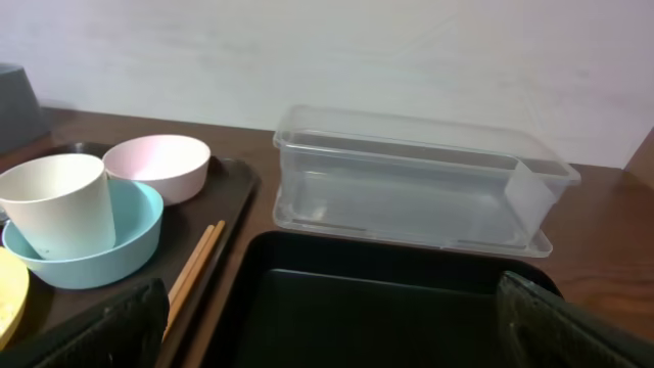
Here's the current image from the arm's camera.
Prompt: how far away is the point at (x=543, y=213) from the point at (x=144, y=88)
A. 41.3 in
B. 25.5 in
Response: B

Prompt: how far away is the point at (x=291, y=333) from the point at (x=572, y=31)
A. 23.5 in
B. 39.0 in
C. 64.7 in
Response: A

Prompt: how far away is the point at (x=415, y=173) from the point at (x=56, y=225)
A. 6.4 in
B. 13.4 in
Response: B

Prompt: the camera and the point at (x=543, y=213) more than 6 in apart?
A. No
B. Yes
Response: B

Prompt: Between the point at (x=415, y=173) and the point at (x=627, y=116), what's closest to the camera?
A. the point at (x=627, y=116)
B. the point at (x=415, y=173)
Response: B

